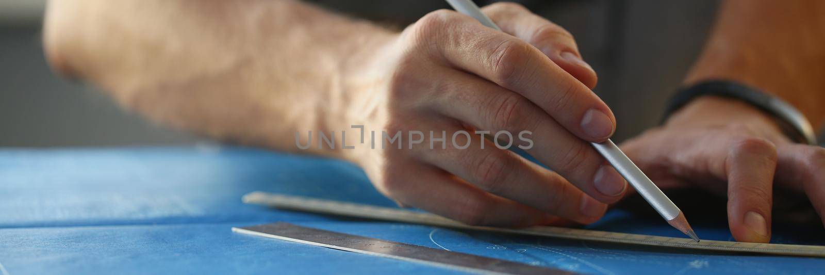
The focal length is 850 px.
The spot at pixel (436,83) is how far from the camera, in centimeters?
It's roughly 28.4 cm from the lens.
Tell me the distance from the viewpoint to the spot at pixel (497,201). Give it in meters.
Close to 0.301 m.
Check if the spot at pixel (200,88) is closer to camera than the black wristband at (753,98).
No
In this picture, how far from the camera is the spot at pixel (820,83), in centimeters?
Maybe 50.0 cm.
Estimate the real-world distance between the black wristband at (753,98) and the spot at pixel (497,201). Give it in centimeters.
The distance is about 16.3 cm.
